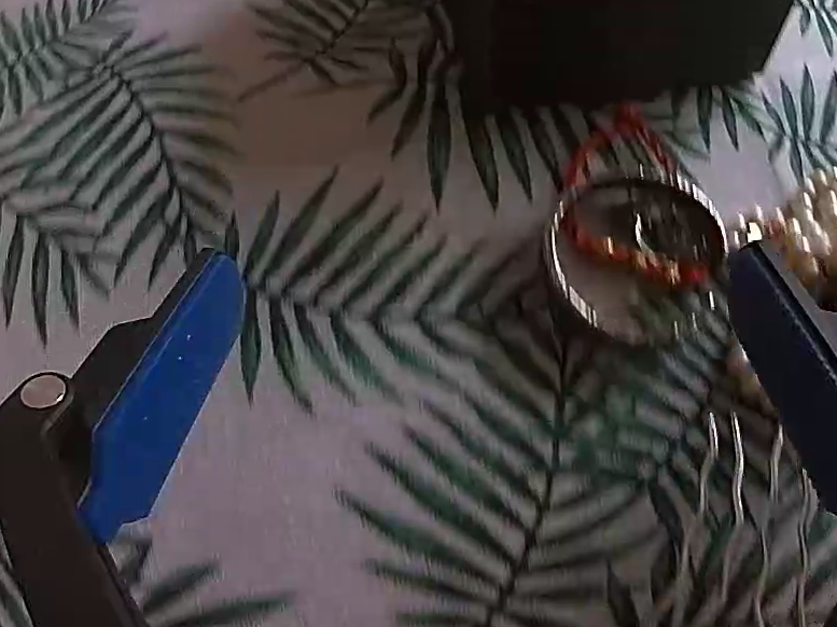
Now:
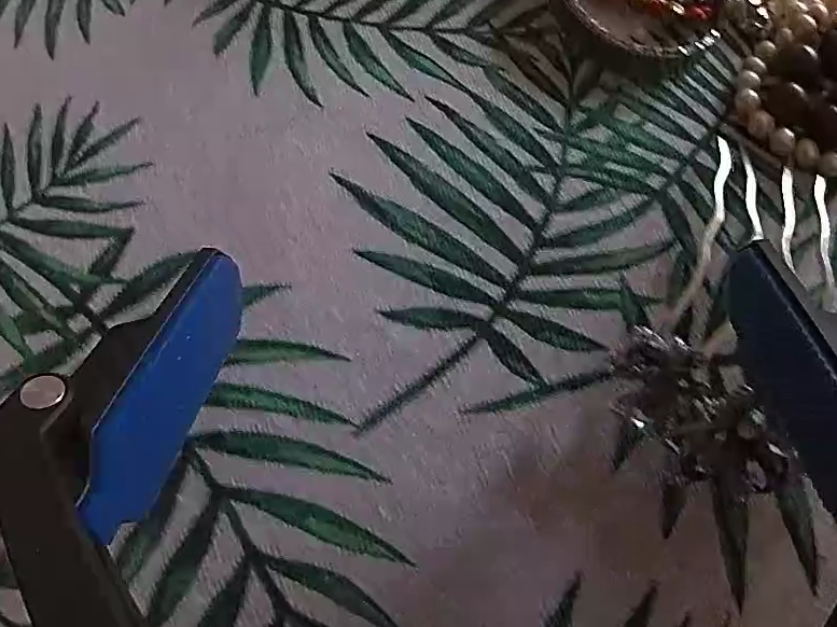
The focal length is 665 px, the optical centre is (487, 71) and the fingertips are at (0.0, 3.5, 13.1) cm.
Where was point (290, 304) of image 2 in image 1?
[303, 612]
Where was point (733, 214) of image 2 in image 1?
[720, 493]
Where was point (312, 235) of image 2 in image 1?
[316, 549]
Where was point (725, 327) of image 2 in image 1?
[705, 610]
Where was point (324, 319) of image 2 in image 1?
[335, 624]
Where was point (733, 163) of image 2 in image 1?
[721, 441]
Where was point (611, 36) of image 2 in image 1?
[602, 324]
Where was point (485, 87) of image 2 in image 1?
[477, 385]
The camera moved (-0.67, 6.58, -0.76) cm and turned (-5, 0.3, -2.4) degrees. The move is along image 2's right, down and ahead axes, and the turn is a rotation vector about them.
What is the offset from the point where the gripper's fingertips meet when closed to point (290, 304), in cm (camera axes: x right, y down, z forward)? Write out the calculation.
In image 1: (303, 612)
Lens distortion: too large to triangulate
Estimated depth ~ 13.2 cm
Right of the camera ~ -4.2 cm
Down from the camera ~ 5.0 cm
Offset = (right, down, depth) - fingertips = (-4.2, 5.0, 13.2) - (0.0, 3.5, 13.1) = (-4.2, 1.5, 0.1) cm
Is that point where the fingertips would close? maybe
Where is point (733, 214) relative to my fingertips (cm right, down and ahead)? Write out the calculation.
In image 1: (720, 493)
Lens distortion: too large to triangulate
Estimated depth ~ 16.2 cm
Right of the camera ~ 6.4 cm
Down from the camera ~ 3.7 cm
Offset = (right, down, depth) - fingertips = (6.4, 3.7, 16.2) - (0.0, 3.5, 13.1) = (6.4, 0.2, 3.1) cm
Is that point where the fingertips would close? no
